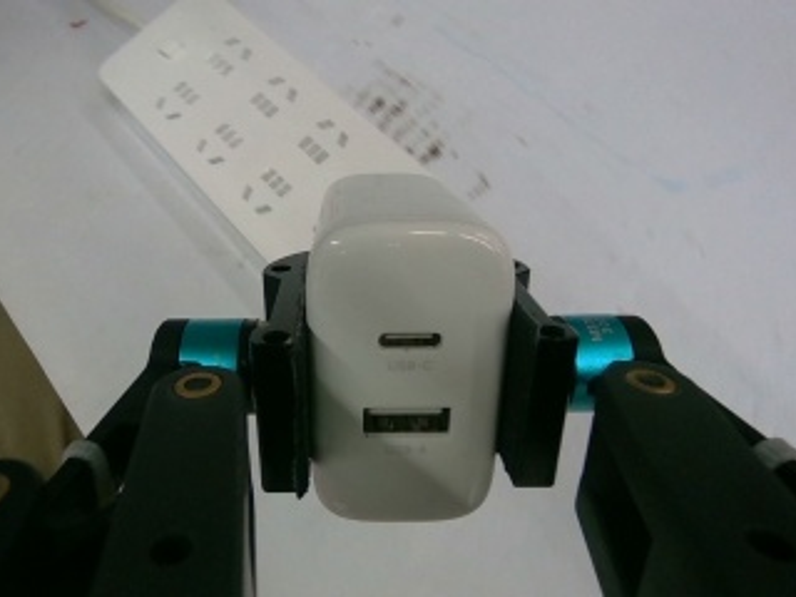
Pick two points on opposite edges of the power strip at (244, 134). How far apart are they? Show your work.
Physical span ≈ 8.5 cm
Endpoints: (194, 181), (312, 73)
Apparent span = √((312 - 194)² + (181 - 73)²) = 160 px
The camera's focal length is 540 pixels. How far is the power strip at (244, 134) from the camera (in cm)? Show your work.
Depth = focal length × physical span / apparent span = 540 × 8.5 / 160 = 28.7 cm
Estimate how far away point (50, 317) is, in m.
0.305
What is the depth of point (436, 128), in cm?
29.4
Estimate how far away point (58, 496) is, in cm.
6.3
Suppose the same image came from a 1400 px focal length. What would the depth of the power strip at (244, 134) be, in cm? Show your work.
Depth = focal length × physical span / apparent span = 1400 × 8.5 / 160 = 74.4 cm
